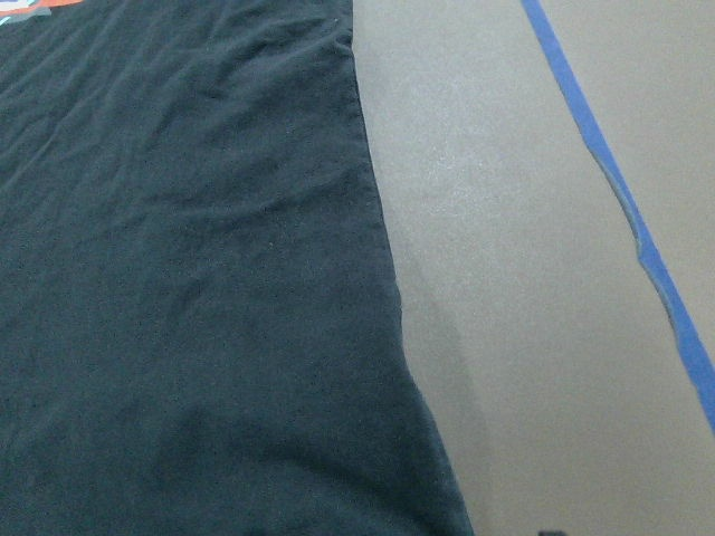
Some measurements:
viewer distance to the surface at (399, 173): 0.256 m
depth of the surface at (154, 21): 0.341 m
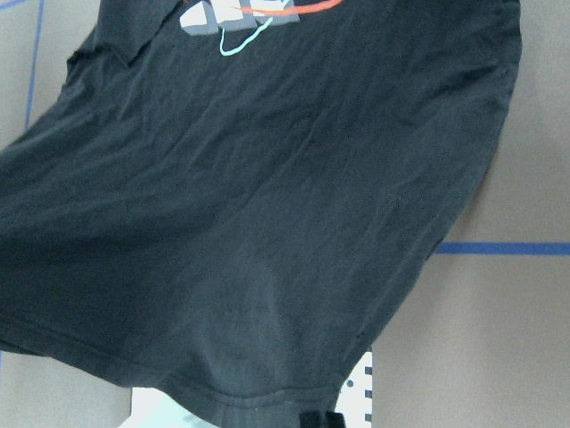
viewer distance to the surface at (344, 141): 0.408 m
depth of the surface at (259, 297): 0.405 m
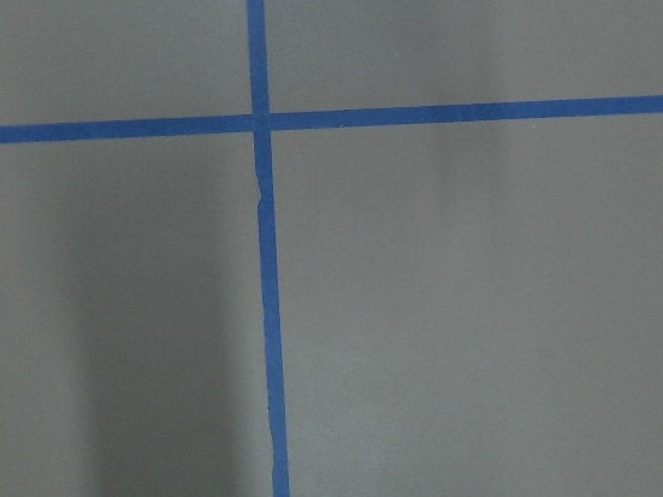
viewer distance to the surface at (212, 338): 0.328 m
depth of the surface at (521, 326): 0.328 m
